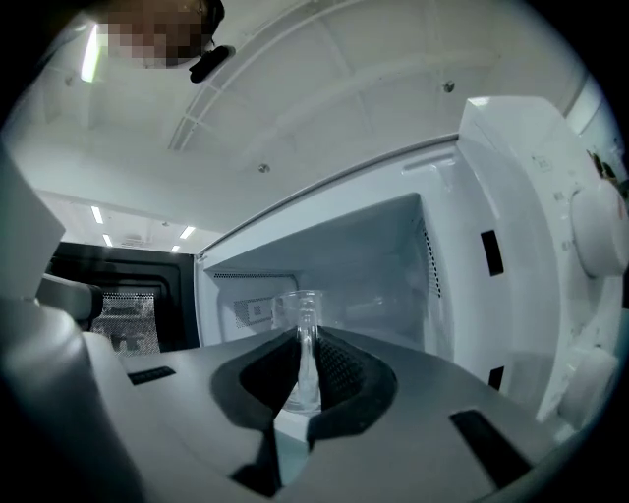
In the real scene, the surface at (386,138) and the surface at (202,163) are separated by 3.7 meters, point to point.
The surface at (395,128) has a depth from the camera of 2.2 meters.
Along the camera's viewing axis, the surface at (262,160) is 2.7 meters out.
